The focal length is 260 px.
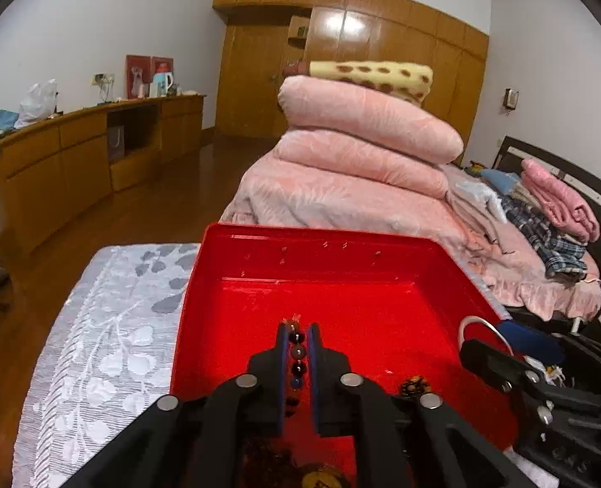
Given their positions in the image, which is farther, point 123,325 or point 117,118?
point 117,118

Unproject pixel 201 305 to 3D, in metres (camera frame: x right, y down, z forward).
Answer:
(-0.076, 0.046, 0.183)

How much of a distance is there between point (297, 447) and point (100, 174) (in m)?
1.720

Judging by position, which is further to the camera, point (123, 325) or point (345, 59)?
point (345, 59)

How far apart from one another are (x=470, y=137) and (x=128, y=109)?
12.236ft

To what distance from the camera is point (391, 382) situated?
184 mm

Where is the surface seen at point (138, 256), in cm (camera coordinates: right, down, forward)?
(-19.2, 1.1, 26.2)

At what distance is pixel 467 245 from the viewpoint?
0.665 m

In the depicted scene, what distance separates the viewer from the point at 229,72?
304.1 cm

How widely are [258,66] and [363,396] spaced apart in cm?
390.6

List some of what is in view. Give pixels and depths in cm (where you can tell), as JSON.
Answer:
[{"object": "multicoloured bead bracelet", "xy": [296, 362]}, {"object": "red tray", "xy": [340, 268], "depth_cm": 26.9}, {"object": "grey leaf-patterned tablecloth", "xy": [101, 356], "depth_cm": 14.8}, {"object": "wooden sideboard", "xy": [67, 163]}]

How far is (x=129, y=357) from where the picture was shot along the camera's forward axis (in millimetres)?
158

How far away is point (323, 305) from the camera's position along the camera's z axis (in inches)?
9.82

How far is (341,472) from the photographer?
0.374 feet

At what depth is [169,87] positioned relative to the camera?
1.681 meters

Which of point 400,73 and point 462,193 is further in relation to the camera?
point 462,193

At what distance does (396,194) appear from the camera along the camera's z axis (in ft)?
2.578

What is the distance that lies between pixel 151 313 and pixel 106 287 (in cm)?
7.1
